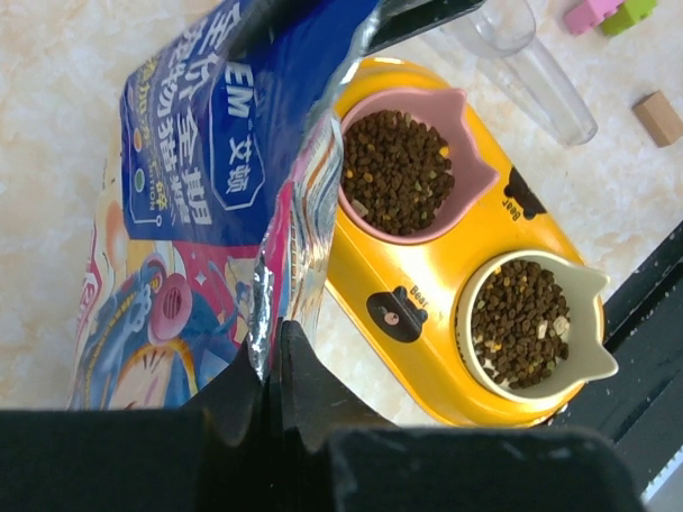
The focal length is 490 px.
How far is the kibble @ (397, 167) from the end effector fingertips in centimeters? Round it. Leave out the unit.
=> 29
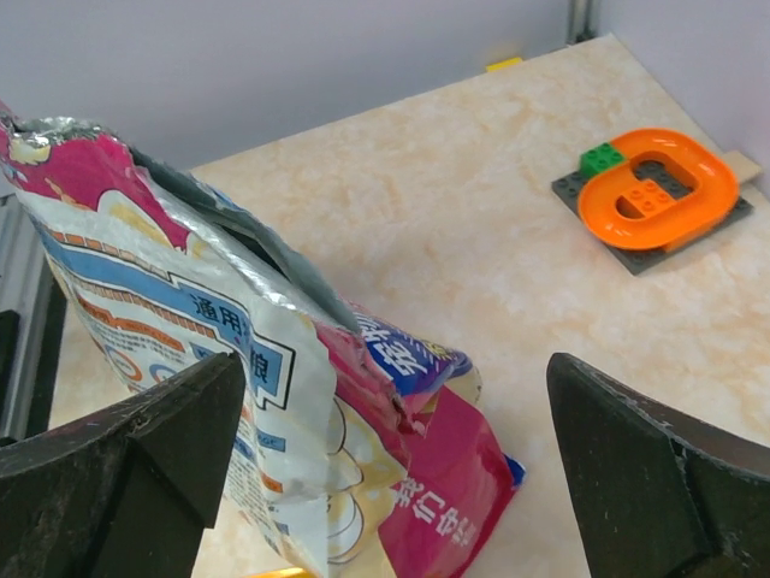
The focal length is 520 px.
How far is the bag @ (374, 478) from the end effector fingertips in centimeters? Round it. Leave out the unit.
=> 8
